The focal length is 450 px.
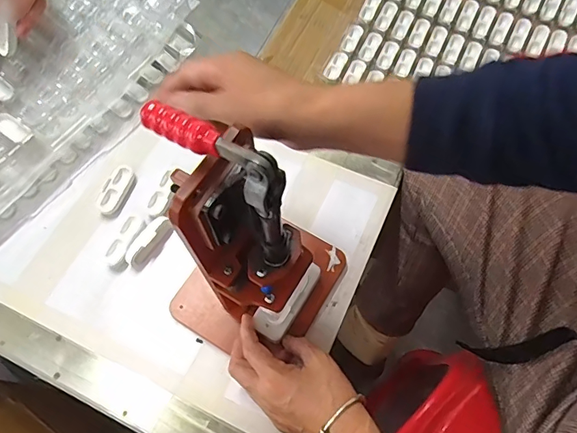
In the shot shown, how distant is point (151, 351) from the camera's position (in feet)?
1.565

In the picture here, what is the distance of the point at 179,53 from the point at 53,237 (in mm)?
298

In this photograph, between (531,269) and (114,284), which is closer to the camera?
(531,269)

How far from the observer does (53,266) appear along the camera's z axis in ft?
1.717

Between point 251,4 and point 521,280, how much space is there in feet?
4.378

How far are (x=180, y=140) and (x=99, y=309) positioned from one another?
30.8 cm

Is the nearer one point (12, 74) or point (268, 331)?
point (268, 331)

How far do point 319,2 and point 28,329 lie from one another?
659mm

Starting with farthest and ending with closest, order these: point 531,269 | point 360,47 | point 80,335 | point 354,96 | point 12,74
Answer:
point 360,47, point 12,74, point 80,335, point 531,269, point 354,96

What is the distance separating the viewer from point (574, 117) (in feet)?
0.888

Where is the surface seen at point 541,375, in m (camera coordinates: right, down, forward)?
(0.226, 0.142, 0.400)

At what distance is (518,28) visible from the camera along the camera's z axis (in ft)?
2.516

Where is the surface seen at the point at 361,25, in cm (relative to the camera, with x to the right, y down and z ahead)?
(12.2, -31.9, 74.7)

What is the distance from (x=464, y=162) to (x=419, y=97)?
0.055 meters

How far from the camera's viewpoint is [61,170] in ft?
1.879

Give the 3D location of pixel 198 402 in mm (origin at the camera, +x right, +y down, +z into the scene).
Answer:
(-90, 186, 452)

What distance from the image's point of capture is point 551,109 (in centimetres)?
27.3

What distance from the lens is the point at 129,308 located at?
499mm

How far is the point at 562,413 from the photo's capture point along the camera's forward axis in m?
0.354

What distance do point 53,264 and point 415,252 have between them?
1.447ft

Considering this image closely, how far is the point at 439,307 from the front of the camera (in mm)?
1103

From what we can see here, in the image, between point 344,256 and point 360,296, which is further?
point 360,296

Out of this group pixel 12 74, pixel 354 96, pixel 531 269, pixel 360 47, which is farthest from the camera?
pixel 360 47
